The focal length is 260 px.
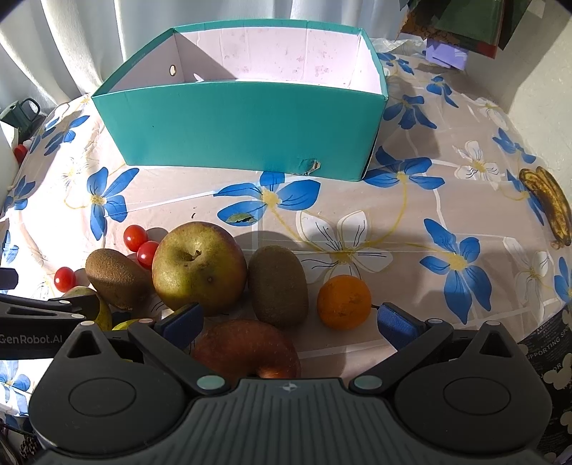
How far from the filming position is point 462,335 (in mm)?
74

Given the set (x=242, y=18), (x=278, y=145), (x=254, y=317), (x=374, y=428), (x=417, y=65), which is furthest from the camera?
(x=417, y=65)

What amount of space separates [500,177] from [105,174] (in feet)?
1.83

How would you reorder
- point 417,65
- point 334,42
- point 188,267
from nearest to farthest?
point 188,267 → point 334,42 → point 417,65

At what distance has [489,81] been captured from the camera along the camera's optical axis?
1.284ft

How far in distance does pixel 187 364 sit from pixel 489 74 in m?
0.71

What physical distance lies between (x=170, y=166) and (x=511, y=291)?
42.0cm

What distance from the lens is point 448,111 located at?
36.3 centimetres

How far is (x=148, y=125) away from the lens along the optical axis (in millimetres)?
226

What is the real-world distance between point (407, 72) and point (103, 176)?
56.1 cm

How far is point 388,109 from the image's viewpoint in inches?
13.42

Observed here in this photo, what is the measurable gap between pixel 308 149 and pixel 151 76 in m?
0.26

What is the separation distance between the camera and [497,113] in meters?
0.38

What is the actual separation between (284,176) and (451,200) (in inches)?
7.75

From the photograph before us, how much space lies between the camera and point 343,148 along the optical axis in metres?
0.23

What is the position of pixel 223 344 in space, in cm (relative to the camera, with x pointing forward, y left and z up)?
(15.0, 4.0, -6.3)

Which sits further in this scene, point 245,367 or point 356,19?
point 356,19

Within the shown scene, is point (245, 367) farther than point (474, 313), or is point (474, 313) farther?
point (474, 313)

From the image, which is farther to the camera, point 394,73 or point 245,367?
point 394,73

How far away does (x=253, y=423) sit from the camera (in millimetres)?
43

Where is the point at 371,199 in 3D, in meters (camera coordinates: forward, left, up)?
(0.265, -0.085, 0.043)

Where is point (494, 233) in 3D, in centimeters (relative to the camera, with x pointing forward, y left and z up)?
(25.2, -24.8, 0.9)

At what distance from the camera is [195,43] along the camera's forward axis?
1.019ft
